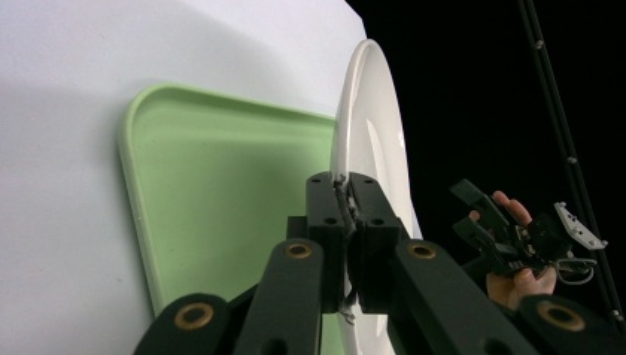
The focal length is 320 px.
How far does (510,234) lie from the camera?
1.335 feet

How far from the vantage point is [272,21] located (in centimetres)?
30.0

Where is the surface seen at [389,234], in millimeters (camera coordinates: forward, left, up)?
(79, -19, -14)

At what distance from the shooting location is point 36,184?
11.7 centimetres

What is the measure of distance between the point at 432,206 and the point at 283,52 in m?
1.096

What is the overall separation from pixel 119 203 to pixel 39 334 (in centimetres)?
5.4

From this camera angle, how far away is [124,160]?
0.454ft

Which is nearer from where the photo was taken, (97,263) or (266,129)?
(97,263)

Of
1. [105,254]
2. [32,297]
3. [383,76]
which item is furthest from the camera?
[383,76]

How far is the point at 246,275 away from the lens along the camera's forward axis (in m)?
0.200

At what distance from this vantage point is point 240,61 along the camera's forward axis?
24.3cm

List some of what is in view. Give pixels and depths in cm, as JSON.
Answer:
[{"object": "plate", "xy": [374, 126], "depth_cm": 23.7}, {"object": "tray", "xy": [221, 193], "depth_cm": 19.5}]

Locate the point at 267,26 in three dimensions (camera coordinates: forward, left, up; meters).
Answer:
(0.290, 0.041, 0.136)

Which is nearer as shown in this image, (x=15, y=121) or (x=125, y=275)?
(x=15, y=121)

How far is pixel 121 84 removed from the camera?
6.08 inches

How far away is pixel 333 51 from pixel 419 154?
913 mm

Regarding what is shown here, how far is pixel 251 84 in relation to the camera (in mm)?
249

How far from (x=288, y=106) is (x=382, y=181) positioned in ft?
0.372
